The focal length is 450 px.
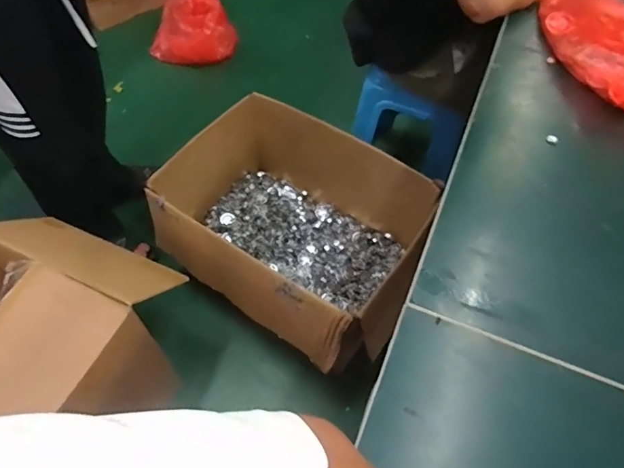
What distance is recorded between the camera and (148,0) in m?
1.993

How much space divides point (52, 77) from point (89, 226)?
1.897 ft

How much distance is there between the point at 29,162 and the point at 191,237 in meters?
0.406

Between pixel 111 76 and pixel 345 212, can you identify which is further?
pixel 111 76

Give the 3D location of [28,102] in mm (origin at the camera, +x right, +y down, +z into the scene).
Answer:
(-572, -265, 881)

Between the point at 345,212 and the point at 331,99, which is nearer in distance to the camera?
the point at 345,212

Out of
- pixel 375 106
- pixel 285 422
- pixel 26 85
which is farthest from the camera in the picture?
pixel 375 106

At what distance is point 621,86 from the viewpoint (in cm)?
58.1

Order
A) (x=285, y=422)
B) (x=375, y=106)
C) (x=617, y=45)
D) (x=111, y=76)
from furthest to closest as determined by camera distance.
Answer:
(x=111, y=76)
(x=375, y=106)
(x=617, y=45)
(x=285, y=422)

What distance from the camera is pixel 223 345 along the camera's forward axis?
1.124 m

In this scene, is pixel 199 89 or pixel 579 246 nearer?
pixel 579 246

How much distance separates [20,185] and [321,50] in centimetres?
121.1

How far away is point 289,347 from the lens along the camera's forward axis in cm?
106.8

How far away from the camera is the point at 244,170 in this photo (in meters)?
1.381

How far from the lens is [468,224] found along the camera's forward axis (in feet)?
1.701

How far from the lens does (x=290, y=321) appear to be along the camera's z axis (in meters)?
0.988

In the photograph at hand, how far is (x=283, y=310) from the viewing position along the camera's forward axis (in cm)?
98.8

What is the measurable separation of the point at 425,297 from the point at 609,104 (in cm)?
41.6

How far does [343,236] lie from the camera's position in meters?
1.302

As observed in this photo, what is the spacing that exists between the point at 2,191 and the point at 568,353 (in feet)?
5.361

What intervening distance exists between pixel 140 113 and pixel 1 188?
57.7 cm

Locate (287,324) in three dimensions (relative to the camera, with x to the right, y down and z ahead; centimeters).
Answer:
(-5.6, 20.3, 100.0)

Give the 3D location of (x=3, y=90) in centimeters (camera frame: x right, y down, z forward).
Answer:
(-59.8, -27.8, 84.5)
